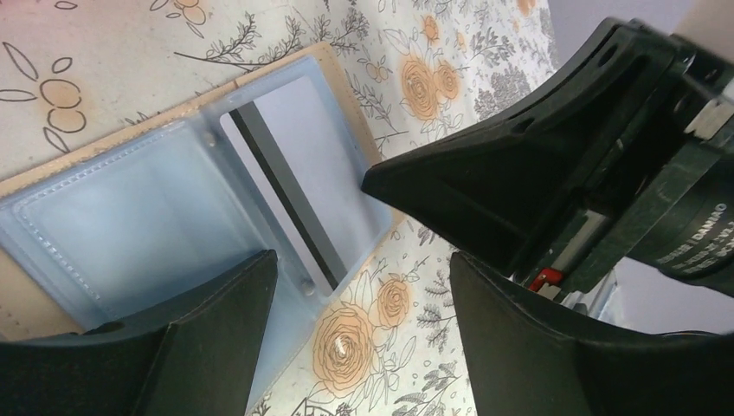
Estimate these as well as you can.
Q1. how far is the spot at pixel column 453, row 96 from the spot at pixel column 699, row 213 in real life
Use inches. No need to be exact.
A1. 8 in

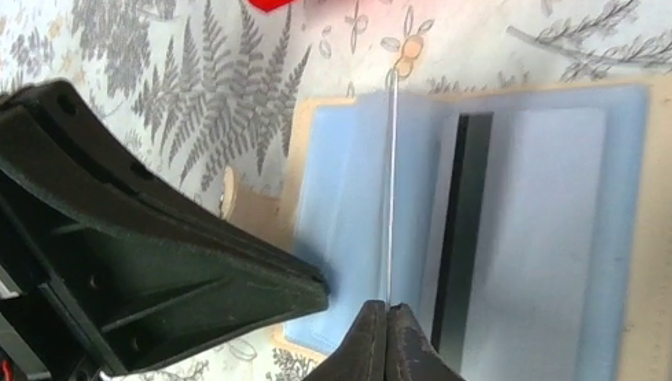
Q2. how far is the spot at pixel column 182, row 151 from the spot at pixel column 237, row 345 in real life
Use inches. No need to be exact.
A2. 5 in

